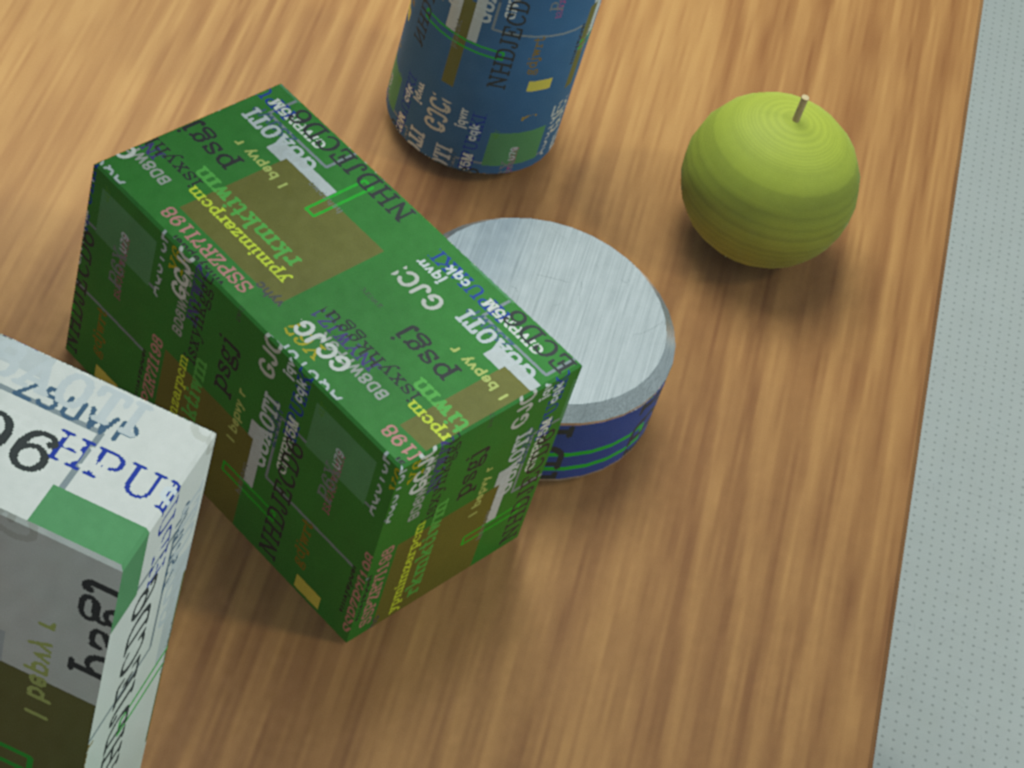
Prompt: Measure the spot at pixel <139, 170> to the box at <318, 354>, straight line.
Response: 79 millimetres

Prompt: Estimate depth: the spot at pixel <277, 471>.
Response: 692 millimetres

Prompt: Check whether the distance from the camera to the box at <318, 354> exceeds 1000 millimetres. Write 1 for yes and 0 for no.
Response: 0

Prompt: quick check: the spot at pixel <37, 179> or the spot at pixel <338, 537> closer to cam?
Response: The spot at pixel <338, 537>

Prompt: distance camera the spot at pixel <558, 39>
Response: 801 millimetres

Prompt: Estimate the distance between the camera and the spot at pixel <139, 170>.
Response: 697 millimetres

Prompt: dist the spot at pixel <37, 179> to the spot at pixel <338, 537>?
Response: 187 millimetres

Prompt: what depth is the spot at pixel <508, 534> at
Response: 736 millimetres

